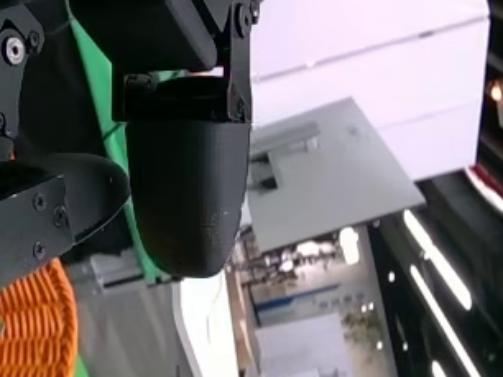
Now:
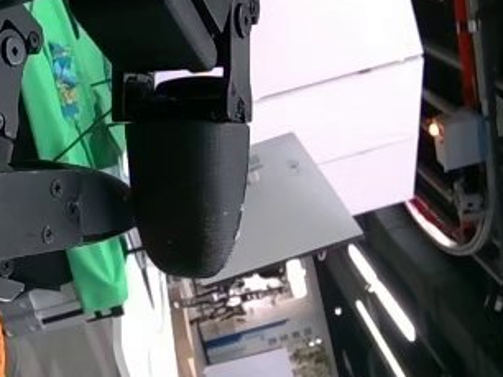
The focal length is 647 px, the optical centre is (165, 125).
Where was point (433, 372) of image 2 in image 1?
[489, 340]
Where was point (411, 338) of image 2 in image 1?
[467, 305]
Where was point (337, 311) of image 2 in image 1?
[391, 278]
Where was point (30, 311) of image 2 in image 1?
[91, 276]
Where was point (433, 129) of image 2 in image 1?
[495, 93]
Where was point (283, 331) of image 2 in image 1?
[335, 296]
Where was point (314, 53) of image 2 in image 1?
[374, 16]
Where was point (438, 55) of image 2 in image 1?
out of view
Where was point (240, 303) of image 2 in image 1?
[292, 268]
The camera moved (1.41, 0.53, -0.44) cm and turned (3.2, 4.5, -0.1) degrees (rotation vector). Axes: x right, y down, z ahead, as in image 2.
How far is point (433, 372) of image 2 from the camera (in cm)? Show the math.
Same point in image 1: (489, 340)
Lens distortion: too large to triangulate
Estimated depth ≈ 487.2 cm
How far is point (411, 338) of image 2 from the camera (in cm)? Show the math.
Same point in image 1: (467, 305)
Lens distortion: small
Without the rotation = (467, 305) rotated by (-3.2, -4.5, 0.1) degrees = (411, 338)
Parallax in x = 411 - 411 = 0 px, too small to triangulate
Estimated depth ≈ 483.2 cm
